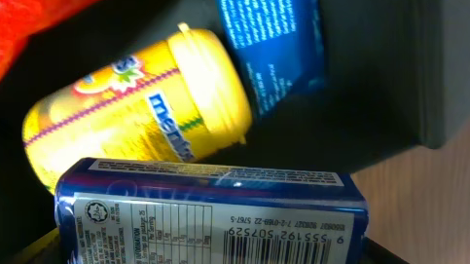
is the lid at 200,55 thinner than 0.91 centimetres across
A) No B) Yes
A
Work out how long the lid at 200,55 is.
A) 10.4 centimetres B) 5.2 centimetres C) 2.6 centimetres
B
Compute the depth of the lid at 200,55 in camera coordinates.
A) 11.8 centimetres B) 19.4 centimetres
A
